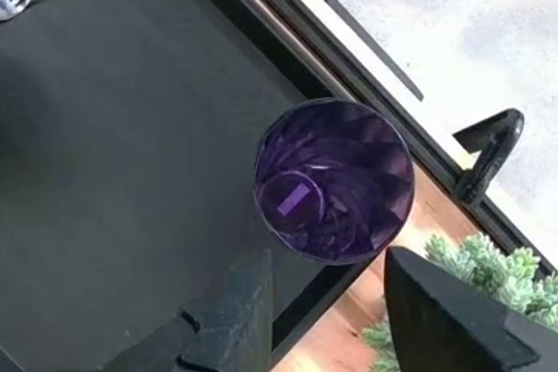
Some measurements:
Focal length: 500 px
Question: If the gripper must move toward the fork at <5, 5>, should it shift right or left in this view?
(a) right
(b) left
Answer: b

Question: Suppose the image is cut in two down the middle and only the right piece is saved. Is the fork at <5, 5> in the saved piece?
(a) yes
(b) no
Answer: b

